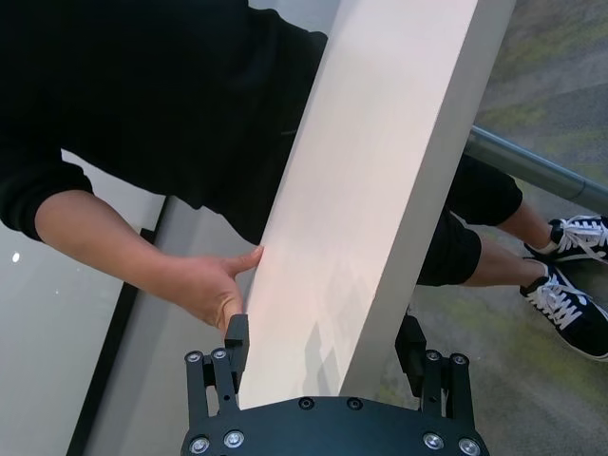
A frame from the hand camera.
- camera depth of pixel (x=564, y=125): 986 mm
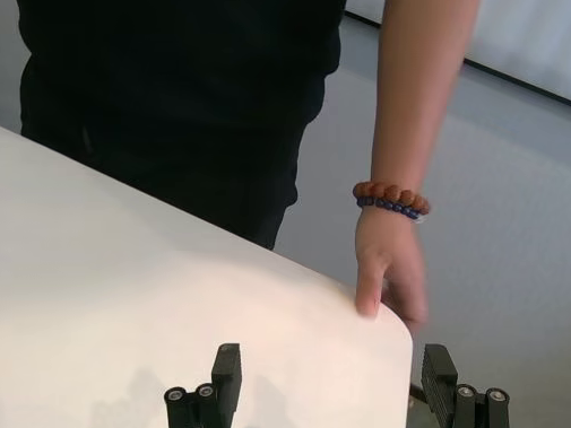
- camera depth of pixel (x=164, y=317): 304 mm
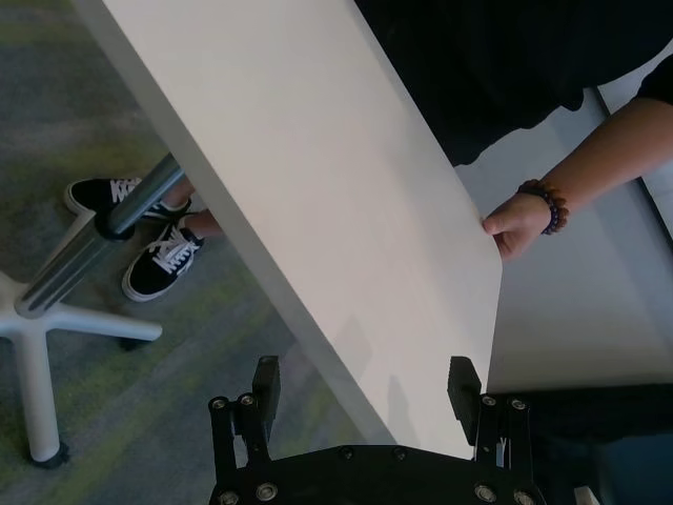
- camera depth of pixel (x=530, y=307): 1426 mm
